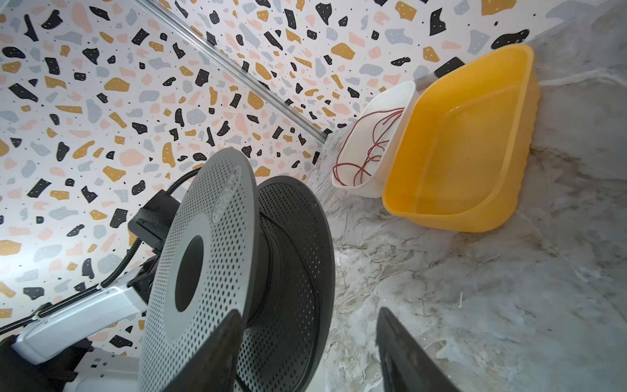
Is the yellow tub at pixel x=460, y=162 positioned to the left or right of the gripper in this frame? right
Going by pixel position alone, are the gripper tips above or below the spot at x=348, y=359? above
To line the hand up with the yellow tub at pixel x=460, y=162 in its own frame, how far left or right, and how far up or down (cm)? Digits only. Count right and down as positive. (23.8, 2.5)
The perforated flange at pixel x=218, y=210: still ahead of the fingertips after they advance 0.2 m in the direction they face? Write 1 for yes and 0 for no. 0
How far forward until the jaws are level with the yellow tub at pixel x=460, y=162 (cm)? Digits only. 25.9
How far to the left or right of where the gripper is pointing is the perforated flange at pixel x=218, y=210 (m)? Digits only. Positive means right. -0.063
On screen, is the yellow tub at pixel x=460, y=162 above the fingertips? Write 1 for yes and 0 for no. 1
